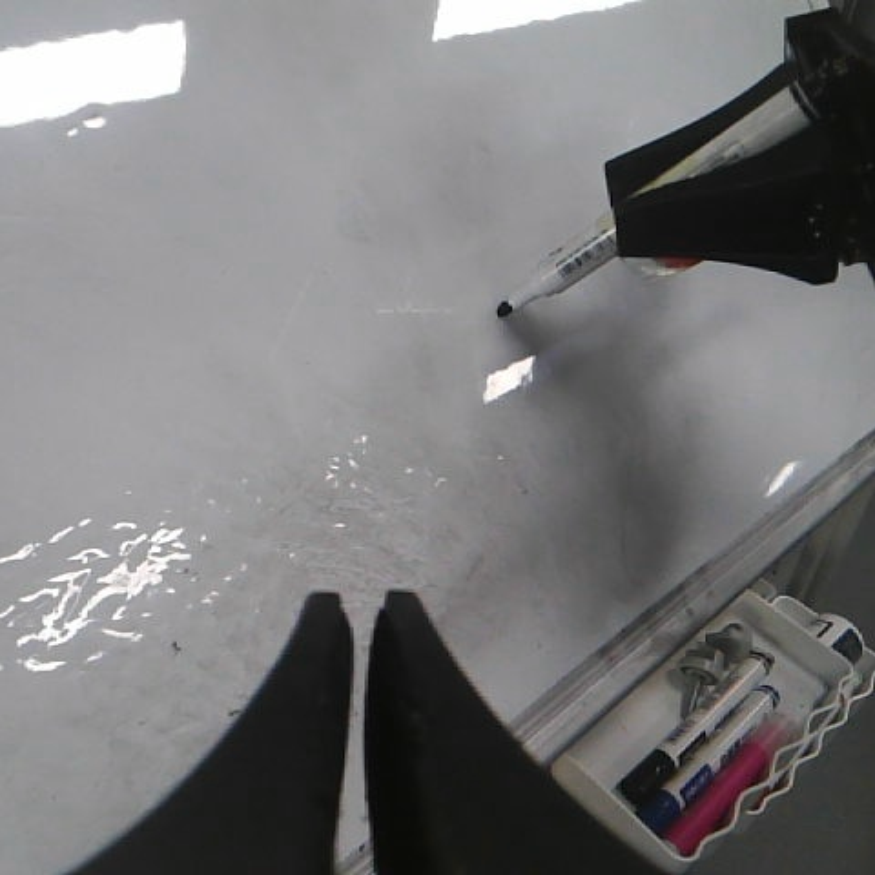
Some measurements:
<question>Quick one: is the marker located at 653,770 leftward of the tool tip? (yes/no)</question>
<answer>no</answer>
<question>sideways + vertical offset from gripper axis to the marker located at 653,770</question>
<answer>right: 16.2cm, then down: 29.2cm</answer>
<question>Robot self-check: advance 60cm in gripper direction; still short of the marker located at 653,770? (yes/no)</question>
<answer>no</answer>
